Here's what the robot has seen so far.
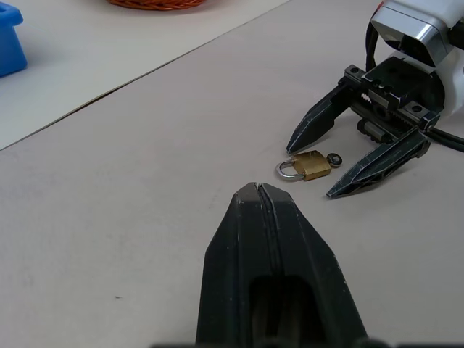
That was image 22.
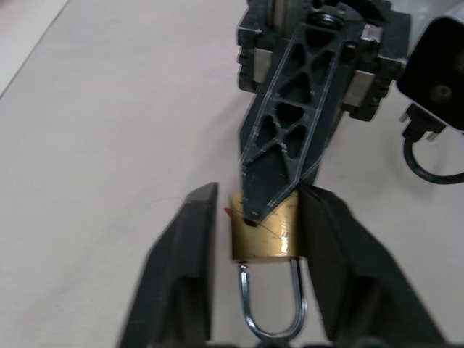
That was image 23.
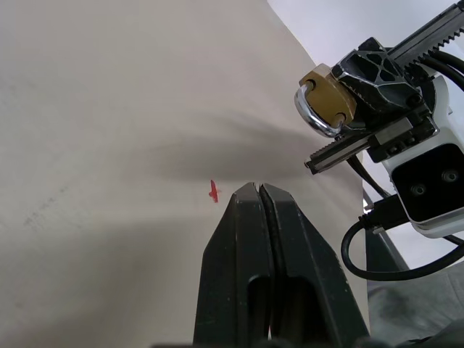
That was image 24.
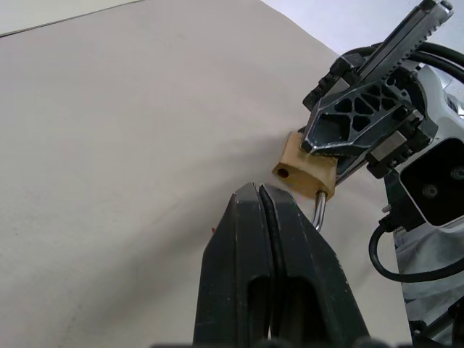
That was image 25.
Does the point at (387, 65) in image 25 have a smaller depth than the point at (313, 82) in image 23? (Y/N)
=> N.
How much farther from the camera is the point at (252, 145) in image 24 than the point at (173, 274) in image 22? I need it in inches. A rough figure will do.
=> 3
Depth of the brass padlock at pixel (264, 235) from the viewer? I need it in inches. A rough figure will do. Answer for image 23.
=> 4
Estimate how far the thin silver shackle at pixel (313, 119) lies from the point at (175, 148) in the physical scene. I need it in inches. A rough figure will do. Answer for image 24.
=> 4
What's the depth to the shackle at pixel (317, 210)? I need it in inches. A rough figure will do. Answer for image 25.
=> 4
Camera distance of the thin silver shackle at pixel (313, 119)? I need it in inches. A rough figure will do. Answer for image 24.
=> 5
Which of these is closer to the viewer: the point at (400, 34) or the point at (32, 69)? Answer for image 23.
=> point at (400, 34)
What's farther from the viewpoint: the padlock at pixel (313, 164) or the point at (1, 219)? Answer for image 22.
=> padlock at pixel (313, 164)
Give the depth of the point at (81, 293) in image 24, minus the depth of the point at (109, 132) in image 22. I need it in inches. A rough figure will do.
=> -5
